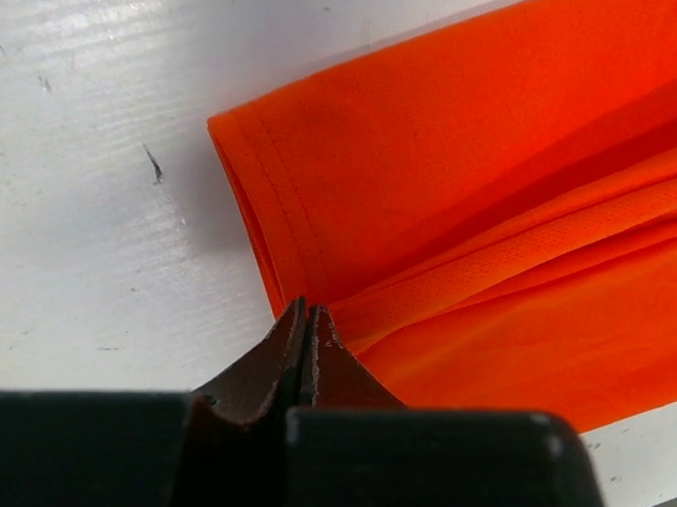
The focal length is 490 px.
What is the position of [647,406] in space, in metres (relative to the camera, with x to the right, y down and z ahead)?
(0.170, 0.084, 0.266)

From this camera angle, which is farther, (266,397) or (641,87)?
(641,87)

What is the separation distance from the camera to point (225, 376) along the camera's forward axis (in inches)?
3.49

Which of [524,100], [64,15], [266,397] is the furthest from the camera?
[524,100]

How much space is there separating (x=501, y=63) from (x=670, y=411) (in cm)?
24.3

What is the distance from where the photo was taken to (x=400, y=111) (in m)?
0.168

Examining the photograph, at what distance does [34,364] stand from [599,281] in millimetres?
241

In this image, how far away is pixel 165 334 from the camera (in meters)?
0.193

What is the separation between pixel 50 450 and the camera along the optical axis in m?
0.032

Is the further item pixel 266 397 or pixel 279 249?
pixel 279 249

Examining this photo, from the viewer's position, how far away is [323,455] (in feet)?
0.104

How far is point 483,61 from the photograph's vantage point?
0.167 metres

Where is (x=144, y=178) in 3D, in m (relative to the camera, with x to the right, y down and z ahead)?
(-0.067, -0.026, 0.166)

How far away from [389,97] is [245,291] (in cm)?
9.1

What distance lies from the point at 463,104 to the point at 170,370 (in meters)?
0.155

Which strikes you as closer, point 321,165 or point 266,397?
point 266,397

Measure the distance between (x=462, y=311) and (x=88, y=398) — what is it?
18.5 cm

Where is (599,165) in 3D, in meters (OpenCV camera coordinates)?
(0.101, -0.034, 0.189)

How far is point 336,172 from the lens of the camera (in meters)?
0.170

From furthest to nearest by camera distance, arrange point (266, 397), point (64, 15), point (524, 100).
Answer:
point (524, 100), point (64, 15), point (266, 397)

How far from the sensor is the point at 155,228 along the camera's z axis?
0.570 feet

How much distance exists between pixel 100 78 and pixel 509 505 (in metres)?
0.163

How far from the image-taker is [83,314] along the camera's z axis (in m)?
0.181
